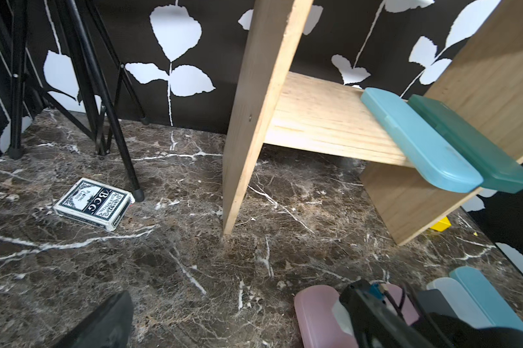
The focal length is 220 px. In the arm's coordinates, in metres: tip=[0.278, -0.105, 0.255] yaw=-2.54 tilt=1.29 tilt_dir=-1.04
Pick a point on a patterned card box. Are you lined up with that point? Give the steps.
Patterned card box: at (93, 204)
Where the gripper would land, going straight down: below the image
Gap right in the image ≈ -0.196 m
Gap up in the image ≈ 0.197 m
Image right, in the arm's axes = (cos(yaw), sin(yaw)) = (cos(-2.54), sin(-2.54)) = (-0.824, -0.566)
Image up, in the arm's axes = (-sin(yaw), cos(yaw)) = (0.566, -0.824)
Move = gap right · image right + gap up · image up = -0.196 · (-0.824, -0.566) + 0.197 · (0.566, -0.824) = (0.273, -0.051) m
Target = tip + move = (0.278, -0.105) + (0.273, -0.051) = (0.551, -0.156) m
Length of the move = √(0.273² + (-0.051)²) = 0.278 m
Lined up (within 0.02 m)? 0.278 ≥ 0.02, so no
